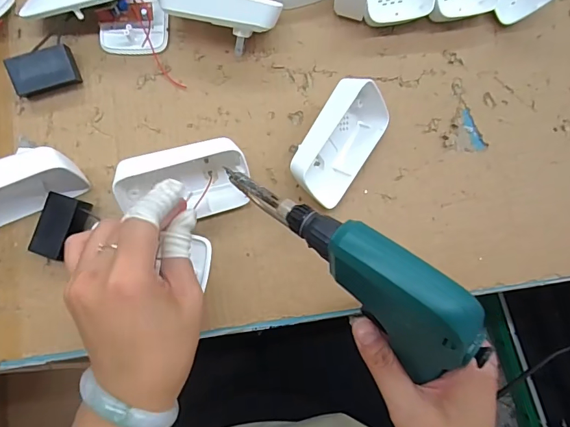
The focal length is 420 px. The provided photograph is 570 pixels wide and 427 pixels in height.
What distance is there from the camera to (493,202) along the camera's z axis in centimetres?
35.8

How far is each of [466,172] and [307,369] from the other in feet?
0.91

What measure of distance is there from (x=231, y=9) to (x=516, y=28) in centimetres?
25.7

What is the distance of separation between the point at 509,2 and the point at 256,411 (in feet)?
1.62

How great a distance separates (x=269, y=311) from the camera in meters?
0.34

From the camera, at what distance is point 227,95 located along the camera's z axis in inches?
14.14

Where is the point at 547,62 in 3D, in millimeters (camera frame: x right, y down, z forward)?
(237, -136, 376)

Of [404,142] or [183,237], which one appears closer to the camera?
[183,237]

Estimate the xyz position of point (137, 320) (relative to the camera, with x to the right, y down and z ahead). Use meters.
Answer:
(-0.080, 0.058, 0.225)

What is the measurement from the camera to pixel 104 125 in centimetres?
35.0

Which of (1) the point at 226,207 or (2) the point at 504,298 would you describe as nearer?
(1) the point at 226,207

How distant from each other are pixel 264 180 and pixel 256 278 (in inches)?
3.23

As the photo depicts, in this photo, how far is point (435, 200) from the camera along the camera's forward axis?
13.93 inches

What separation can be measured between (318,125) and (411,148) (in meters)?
0.10

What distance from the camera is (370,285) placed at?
0.23 m

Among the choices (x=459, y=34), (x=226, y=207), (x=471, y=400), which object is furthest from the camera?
(x=459, y=34)

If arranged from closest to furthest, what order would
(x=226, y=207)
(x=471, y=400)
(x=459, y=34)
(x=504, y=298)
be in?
1. (x=471, y=400)
2. (x=226, y=207)
3. (x=459, y=34)
4. (x=504, y=298)

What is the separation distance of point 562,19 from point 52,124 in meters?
0.46

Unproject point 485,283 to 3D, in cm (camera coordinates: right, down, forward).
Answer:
(16.7, 5.9, 34.7)

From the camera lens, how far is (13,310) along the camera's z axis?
32.3 cm

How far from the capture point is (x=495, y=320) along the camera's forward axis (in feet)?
3.34

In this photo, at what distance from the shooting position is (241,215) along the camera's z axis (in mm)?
342
